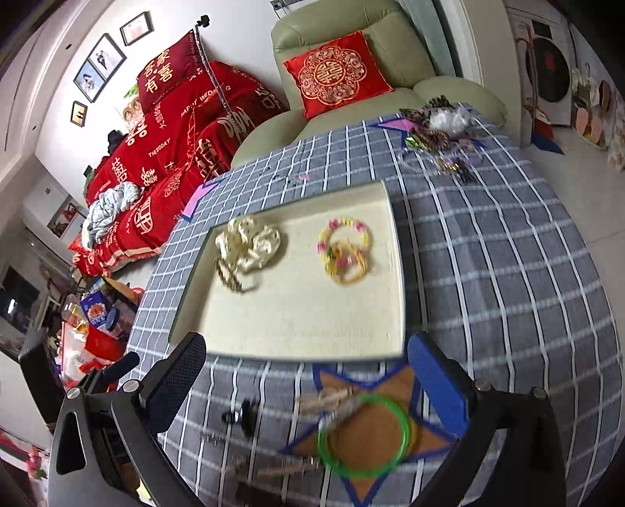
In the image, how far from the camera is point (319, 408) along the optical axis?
0.193 m

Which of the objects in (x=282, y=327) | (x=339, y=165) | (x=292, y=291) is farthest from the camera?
(x=339, y=165)

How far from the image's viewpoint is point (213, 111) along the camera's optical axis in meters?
0.956

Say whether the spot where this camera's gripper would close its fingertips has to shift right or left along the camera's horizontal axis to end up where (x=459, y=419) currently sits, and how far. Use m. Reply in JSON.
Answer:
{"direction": "right", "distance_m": 0.048}

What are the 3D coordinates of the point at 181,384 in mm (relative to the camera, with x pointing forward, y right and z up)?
(79, -50, -48)

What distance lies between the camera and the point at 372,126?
16.87 inches

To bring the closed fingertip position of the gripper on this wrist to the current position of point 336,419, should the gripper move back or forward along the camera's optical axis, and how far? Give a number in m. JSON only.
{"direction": "forward", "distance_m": 0.046}

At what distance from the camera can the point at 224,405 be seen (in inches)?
9.14

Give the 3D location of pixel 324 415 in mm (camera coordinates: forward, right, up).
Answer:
(188, 17, -135)

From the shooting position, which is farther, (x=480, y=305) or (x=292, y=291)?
(x=292, y=291)

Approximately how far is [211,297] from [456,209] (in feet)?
1.161

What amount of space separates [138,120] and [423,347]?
237.7 cm

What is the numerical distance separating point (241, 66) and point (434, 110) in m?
1.664

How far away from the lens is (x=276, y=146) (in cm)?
77.9

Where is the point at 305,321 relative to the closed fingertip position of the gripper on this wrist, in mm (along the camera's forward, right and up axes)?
(121, -2, -22)

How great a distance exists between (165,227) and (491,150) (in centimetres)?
162.2

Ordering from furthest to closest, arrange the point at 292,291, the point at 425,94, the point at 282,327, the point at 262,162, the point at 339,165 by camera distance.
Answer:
1. the point at 425,94
2. the point at 262,162
3. the point at 339,165
4. the point at 292,291
5. the point at 282,327

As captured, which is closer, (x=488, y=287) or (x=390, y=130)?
(x=488, y=287)

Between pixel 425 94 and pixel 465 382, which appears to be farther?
pixel 425 94

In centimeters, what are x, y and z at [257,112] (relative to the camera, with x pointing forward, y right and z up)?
(121.6, -29.5, 92.9)

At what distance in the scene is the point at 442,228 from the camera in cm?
23.9

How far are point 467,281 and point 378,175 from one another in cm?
21.0

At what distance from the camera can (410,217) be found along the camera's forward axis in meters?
0.267

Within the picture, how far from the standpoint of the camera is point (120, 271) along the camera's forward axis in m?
2.061

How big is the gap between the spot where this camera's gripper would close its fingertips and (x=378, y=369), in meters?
0.103

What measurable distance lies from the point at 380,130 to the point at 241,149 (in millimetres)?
618

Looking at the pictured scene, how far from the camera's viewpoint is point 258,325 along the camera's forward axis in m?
0.272
